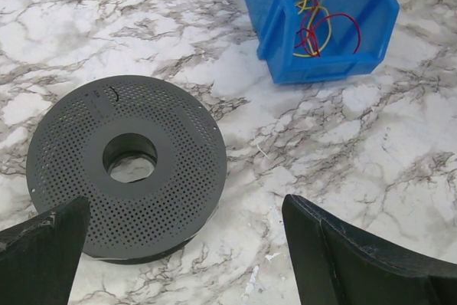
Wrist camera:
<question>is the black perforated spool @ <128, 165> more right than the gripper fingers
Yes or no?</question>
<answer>no</answer>
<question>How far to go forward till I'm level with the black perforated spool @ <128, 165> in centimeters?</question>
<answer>17 cm</answer>
